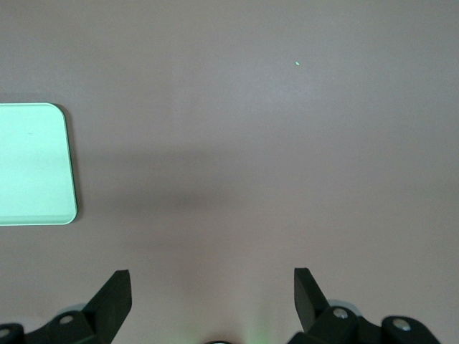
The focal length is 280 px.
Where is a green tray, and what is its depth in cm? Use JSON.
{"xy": [37, 190], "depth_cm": 60.9}
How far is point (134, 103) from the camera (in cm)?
57.2
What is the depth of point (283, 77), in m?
0.560
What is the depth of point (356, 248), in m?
0.642
